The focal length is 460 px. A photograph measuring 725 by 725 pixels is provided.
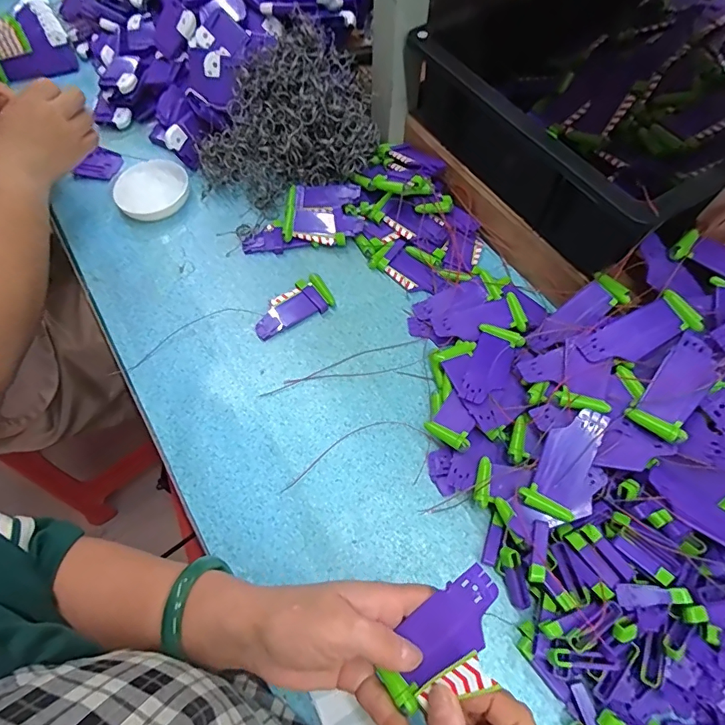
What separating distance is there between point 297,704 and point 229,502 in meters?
0.167

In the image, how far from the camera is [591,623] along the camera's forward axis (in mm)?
333

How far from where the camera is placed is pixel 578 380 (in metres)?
0.393

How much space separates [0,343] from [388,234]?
1.402ft

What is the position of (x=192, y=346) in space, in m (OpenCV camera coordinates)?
(-0.183, -0.016, 0.483)

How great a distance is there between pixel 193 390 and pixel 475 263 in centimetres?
33.7

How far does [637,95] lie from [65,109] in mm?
610

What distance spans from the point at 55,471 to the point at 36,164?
0.767 m

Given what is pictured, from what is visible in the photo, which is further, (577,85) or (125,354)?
(577,85)

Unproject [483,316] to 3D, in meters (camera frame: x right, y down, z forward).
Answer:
(0.121, -0.045, 0.468)

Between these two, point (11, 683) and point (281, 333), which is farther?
point (281, 333)

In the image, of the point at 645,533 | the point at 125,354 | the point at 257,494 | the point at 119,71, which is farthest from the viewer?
the point at 119,71

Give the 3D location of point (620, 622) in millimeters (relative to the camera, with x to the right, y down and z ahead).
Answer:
(185, 188, 331)

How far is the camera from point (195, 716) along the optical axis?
22.2 centimetres

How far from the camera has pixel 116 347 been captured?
47.9 cm

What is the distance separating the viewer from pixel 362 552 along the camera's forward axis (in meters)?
0.389

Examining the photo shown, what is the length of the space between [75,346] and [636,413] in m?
0.668

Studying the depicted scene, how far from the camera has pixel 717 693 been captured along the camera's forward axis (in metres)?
0.327

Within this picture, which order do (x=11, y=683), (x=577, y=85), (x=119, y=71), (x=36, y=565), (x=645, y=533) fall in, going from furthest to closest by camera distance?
(x=119, y=71), (x=577, y=85), (x=645, y=533), (x=36, y=565), (x=11, y=683)

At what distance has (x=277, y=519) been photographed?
0.401 metres

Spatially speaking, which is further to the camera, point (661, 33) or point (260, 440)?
point (661, 33)

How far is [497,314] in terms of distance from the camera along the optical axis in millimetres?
469

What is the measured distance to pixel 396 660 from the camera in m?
0.254
